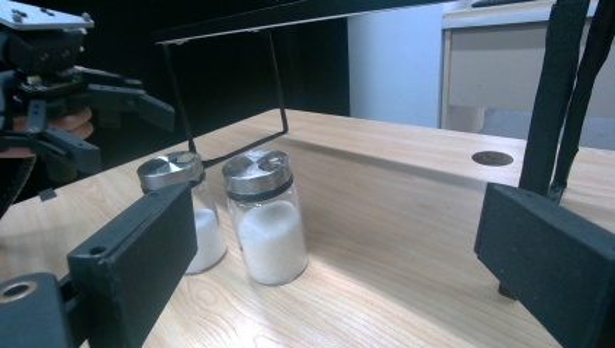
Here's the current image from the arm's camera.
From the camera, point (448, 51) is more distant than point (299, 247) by 123.4 cm.
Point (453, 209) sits 40.4 cm from the camera.
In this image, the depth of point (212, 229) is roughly 36.5 cm.
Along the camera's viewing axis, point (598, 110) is 126.0 cm out.
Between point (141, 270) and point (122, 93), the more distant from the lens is point (122, 93).
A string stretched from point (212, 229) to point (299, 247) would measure 11.0 cm.
